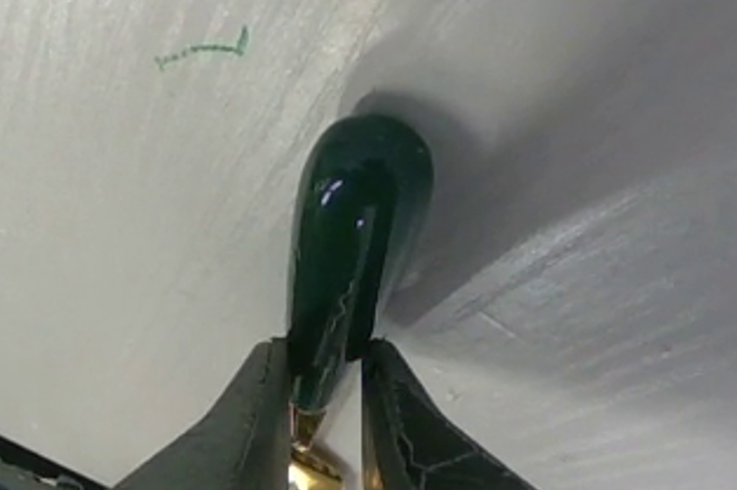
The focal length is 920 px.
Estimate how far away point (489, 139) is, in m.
0.099
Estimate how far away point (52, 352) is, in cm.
23.5
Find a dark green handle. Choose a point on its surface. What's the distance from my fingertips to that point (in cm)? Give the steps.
Where the fingertips would meet: at (326, 353), depth ≈ 14.9 cm
Dark green handle: at (367, 181), depth ≈ 10.0 cm
Forward = object depth - fingertip depth = 10.0 - 14.9 = -4.9 cm
Right of the fingertips ≈ 0.5 cm
Down from the fingertips ≈ -2.4 cm
Total distance = √(forward² + right² + down²) = √((-4.9)² + 0.5² + (-2.4)²) = 5.5 cm
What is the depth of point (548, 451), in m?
0.168
